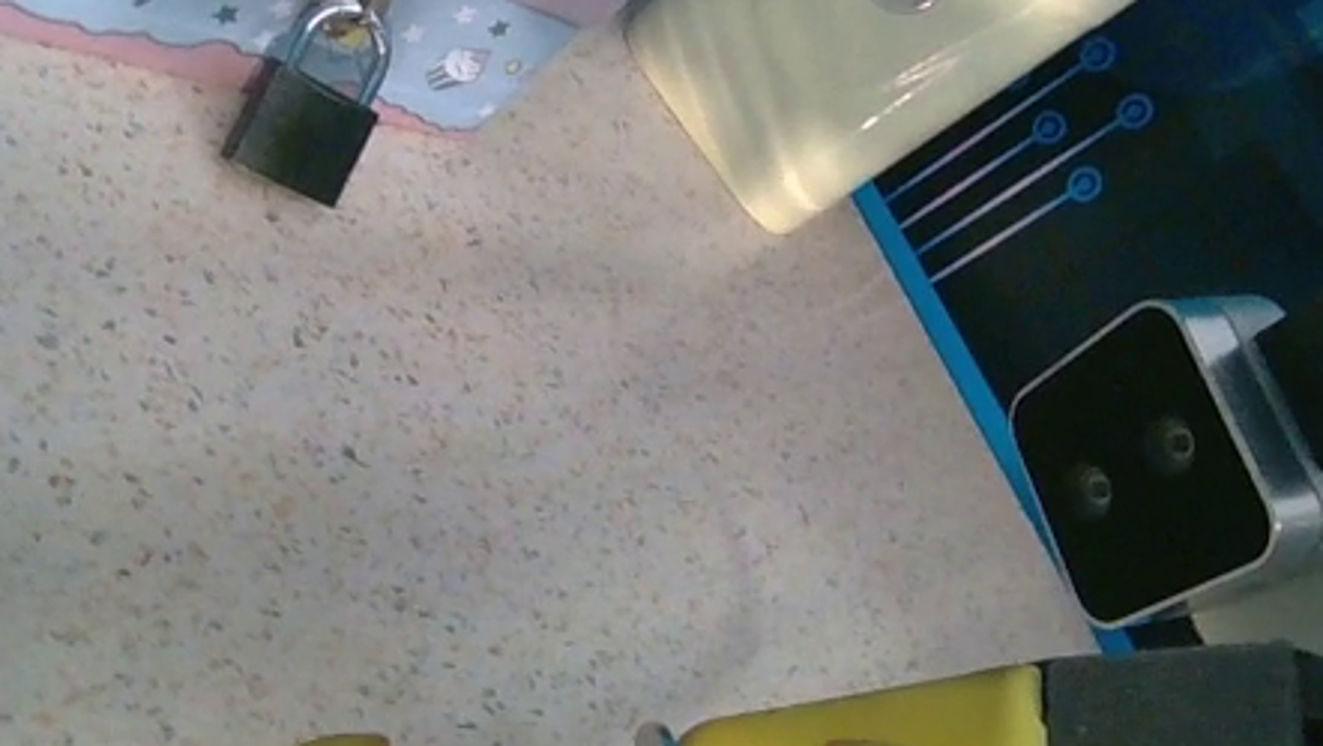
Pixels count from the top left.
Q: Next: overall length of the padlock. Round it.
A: 5 centimetres
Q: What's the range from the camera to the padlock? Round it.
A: 29 centimetres
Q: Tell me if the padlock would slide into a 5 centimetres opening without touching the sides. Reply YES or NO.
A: YES
